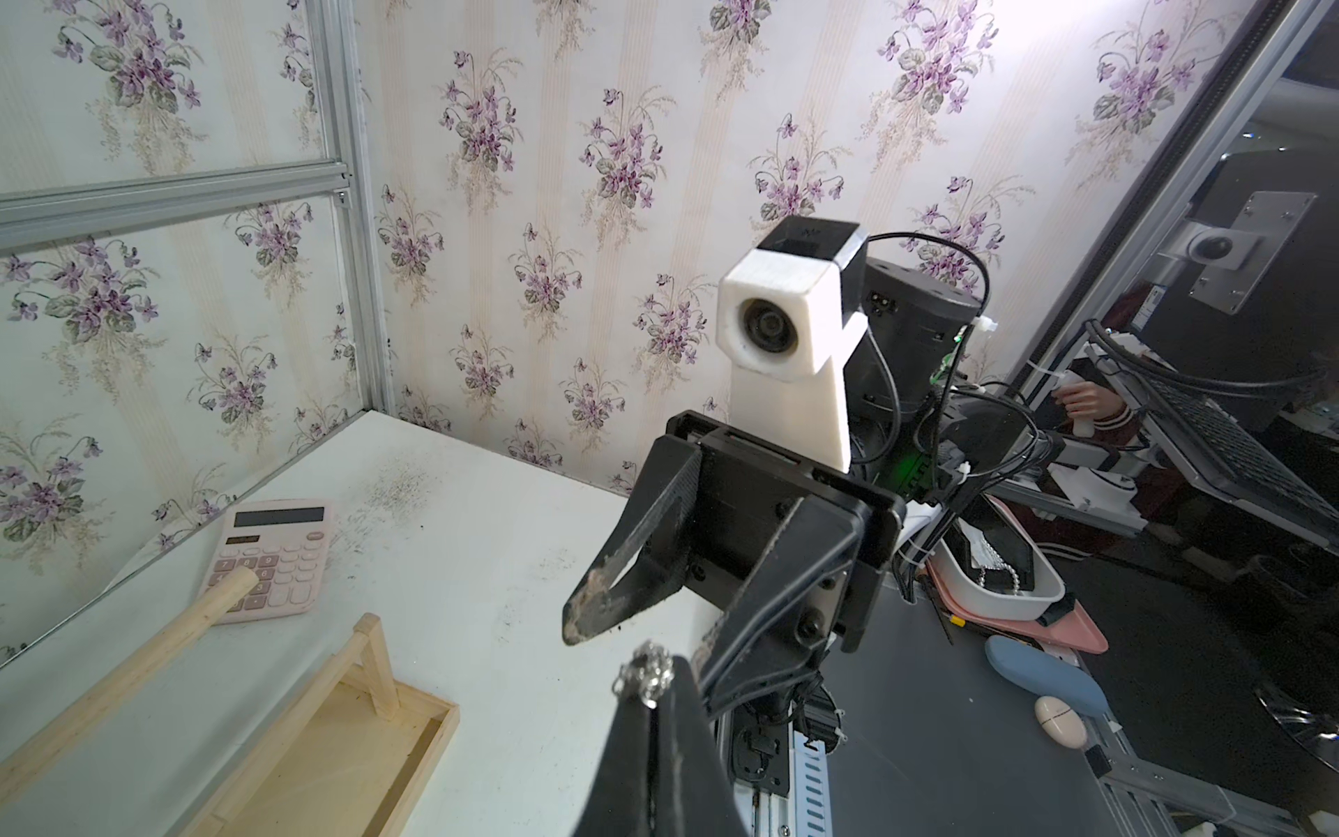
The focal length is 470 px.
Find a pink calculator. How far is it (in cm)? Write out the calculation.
Position in the image: (276, 533)
Edges: (263, 501), (267, 617)
Size in pixels = sqrt((267 - 263)^2 + (617 - 501)^2) = 116 px
True size: about 15.0 cm
Distance = focal length * true size / size in pixels = 470 * 15.0 / 116 = 60.8 cm
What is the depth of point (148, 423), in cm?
56.5
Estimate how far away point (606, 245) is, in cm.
71.0
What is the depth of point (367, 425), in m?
0.841
